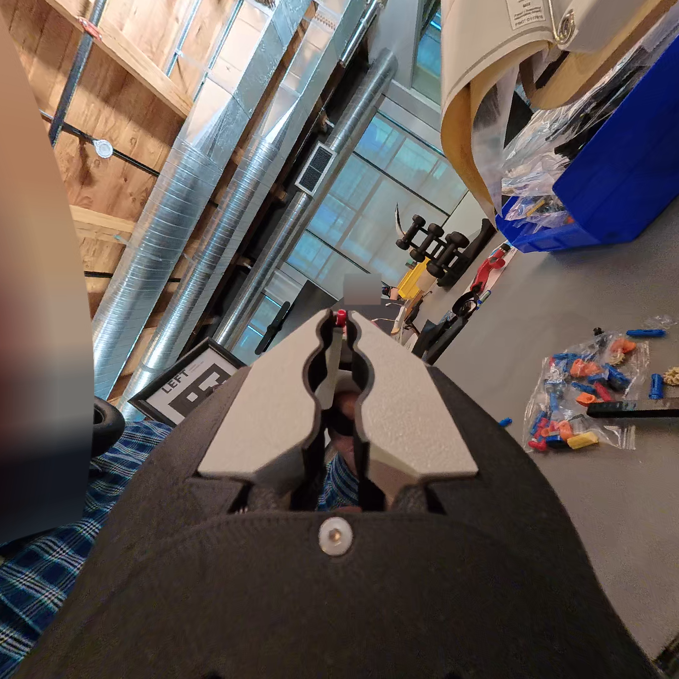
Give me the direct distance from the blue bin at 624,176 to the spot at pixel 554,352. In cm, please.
I'd say 17.9 cm.

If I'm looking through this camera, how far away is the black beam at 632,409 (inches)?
That's 6.8 in.

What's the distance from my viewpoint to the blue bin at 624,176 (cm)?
Maybe 27.5 cm.

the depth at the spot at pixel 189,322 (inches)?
Close to 145.1 in.

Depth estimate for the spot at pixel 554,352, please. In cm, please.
Approximately 29.4 cm.

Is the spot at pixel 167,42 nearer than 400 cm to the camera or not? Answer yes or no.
yes

